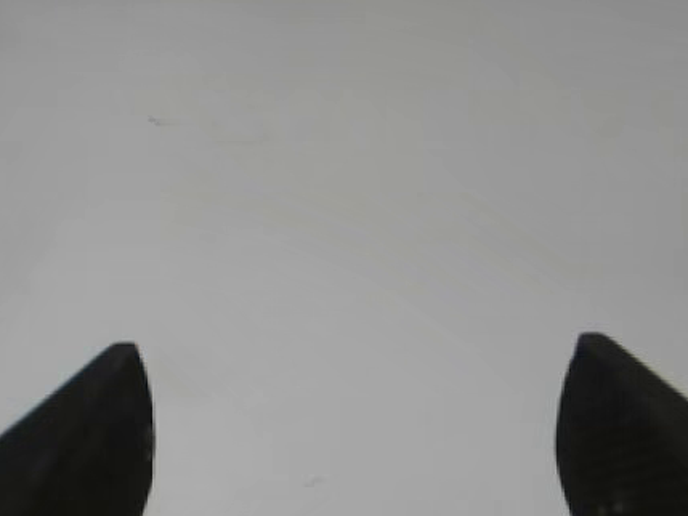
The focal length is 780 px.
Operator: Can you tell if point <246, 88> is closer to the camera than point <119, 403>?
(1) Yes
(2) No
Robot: (2)
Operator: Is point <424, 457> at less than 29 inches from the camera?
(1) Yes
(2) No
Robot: (1)
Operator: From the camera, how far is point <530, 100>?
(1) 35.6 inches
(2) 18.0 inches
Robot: (2)
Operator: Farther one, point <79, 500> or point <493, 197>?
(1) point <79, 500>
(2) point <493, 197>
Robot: (2)
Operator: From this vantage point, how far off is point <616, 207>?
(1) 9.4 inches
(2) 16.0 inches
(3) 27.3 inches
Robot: (2)
